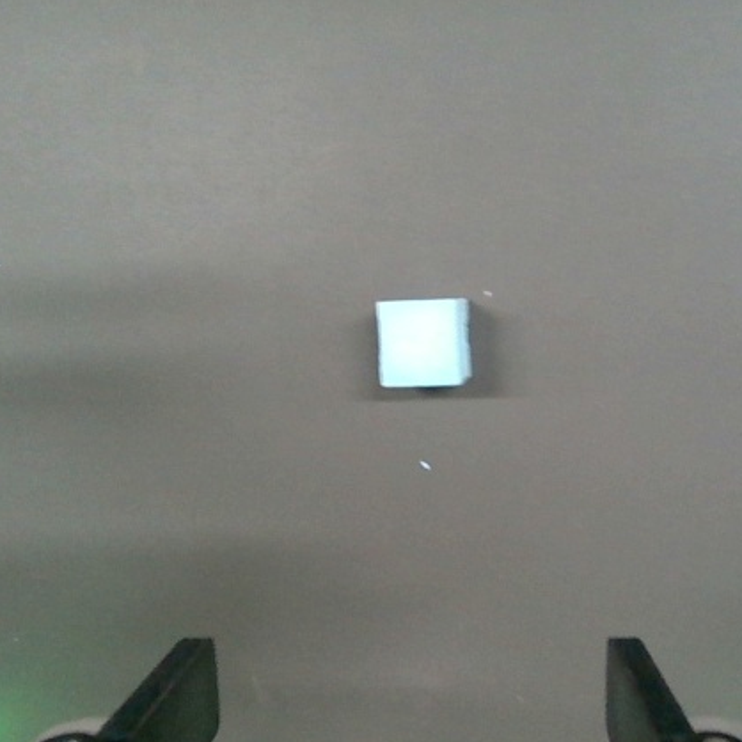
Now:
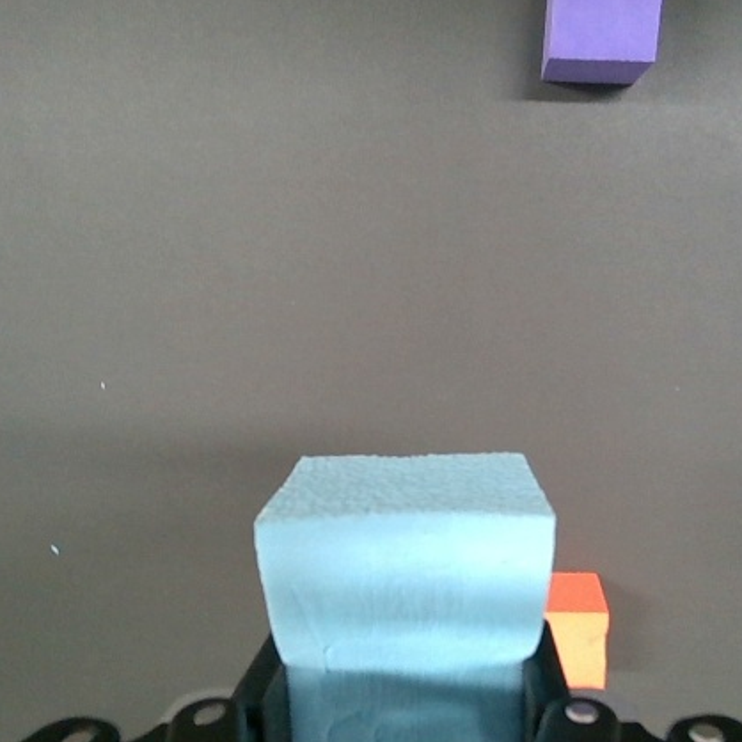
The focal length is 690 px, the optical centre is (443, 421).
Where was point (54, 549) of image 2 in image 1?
[424, 464]
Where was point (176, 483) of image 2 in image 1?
[557, 390]
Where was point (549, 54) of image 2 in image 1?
out of view
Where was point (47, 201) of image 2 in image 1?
[448, 116]
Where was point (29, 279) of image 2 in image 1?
[424, 194]
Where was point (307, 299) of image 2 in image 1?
[705, 192]
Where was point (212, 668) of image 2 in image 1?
[580, 584]
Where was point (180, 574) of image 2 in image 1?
[554, 485]
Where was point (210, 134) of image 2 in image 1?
[615, 38]
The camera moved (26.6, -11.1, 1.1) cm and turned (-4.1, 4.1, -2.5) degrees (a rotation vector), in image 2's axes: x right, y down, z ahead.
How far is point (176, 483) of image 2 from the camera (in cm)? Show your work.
In image 1: (557, 390)
Lens distortion: small
Without the rotation = (557, 390) rotated by (4.1, -4.1, 2.5) degrees = (510, 345)
Disparity in x = 510 - 176 = 334 px
Pixels from centre = 510 - 443 = 67 px
Depth = (focal length * move right - pixels from centre * move ahead) / disparity = (690 * 26.6 - 67 * 1.1) / 334 = (18354 - 73.7) / 334 = 18280.3 / 334 = 54.7 cm
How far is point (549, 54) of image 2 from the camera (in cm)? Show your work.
In image 1: out of view, so can't triangulate
Depth by eye ~ 39.6 cm
